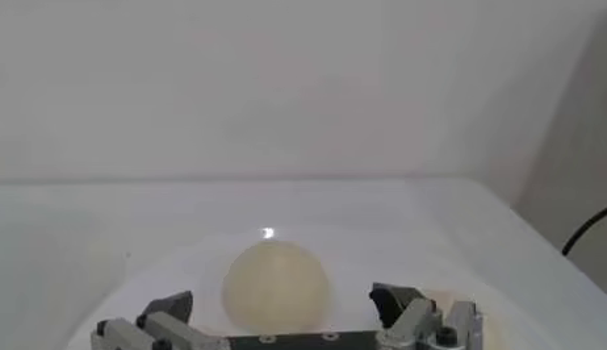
[request] Is the surface at x=220, y=54 or is the surface at x=212, y=294 the farther one from the camera?
[reply] The surface at x=220, y=54.
[request] Do you think the surface at x=202, y=88 or the surface at x=392, y=278 is closer to the camera?
[reply] The surface at x=392, y=278.
[request] is the surface at x=213, y=140 closer than 30 centimetres to the camera
True or false?
[reply] False.
[request] Does the surface at x=547, y=13 lie beyond 40 centimetres of the camera? True or false?
[reply] True.
